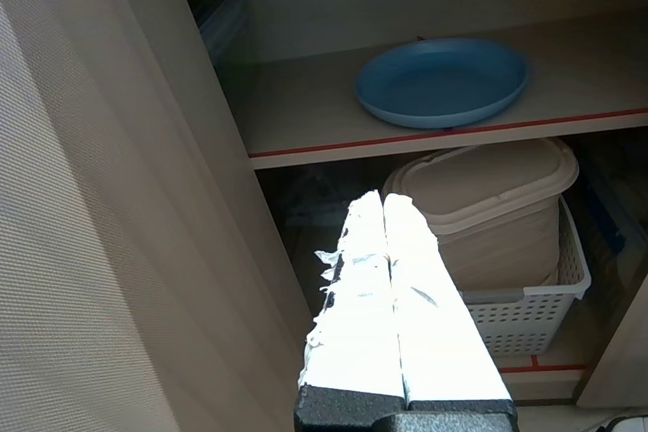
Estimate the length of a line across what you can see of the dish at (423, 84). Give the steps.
Actual span: about 19.4 cm
Edge pixels: (355, 84), (528, 84)
Span in pixels = 528 - 355 = 173 px
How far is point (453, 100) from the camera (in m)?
0.478
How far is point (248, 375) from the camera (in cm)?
40.4
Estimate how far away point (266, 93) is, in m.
0.560
